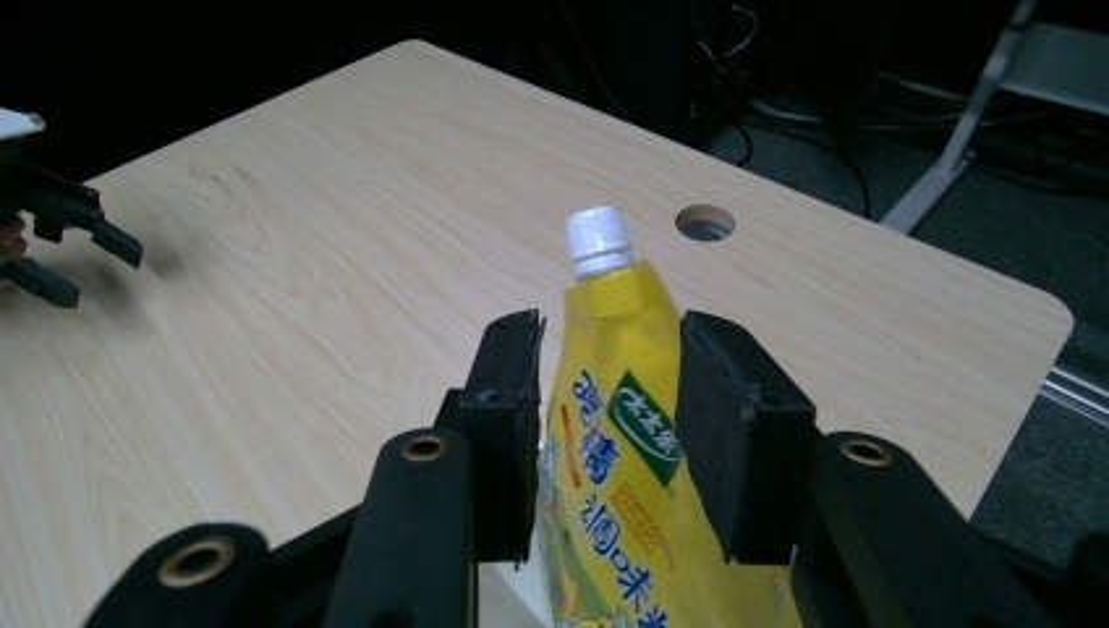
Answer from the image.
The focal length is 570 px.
Input: Estimate the white cap at (x=597, y=242)'s real width, not how big it looks in the image.
Output: approximately 1.8 cm
Input: Please tell me the depth of the white cap at (x=597, y=242) as seen from the camera.
Output: approximately 18.4 cm
